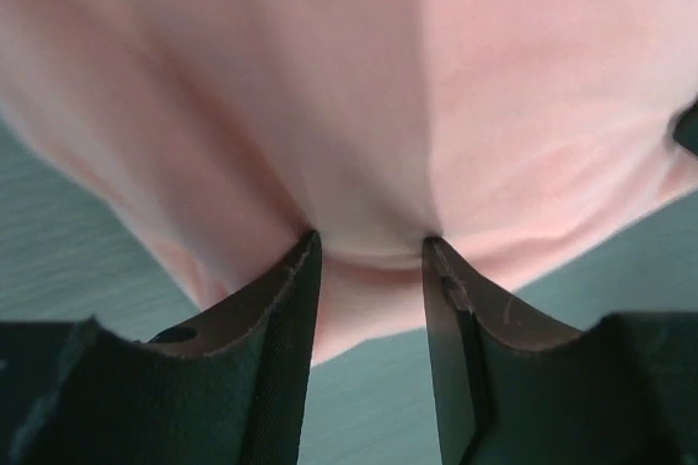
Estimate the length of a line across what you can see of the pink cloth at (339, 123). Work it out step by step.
Real size: about 19.3 cm
Opposite edges: (10, 123), (669, 123)
Size in the image = 669 - 10 = 659 px
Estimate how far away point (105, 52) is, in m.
0.101
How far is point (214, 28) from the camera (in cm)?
10.5
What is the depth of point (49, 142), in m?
0.110
